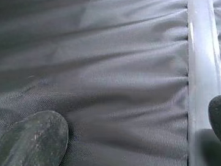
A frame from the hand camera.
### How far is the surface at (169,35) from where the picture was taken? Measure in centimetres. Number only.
16.0

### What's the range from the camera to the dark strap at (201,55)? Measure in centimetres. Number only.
13.9

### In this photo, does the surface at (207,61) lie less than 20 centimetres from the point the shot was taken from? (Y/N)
Y.

